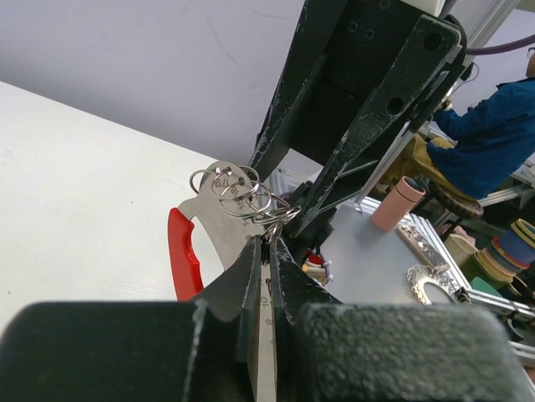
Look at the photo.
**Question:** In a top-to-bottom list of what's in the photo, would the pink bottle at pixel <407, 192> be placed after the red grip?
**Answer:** No.

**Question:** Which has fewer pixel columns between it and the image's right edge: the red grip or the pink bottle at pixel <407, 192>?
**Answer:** The pink bottle.

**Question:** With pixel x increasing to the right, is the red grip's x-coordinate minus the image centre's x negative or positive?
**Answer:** Negative.

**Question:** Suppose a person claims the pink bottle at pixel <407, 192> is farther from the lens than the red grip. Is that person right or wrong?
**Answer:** Right.

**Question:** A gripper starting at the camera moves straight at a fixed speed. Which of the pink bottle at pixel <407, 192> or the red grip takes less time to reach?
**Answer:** The red grip.

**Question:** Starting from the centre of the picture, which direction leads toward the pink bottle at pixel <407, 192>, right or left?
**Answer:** Right.

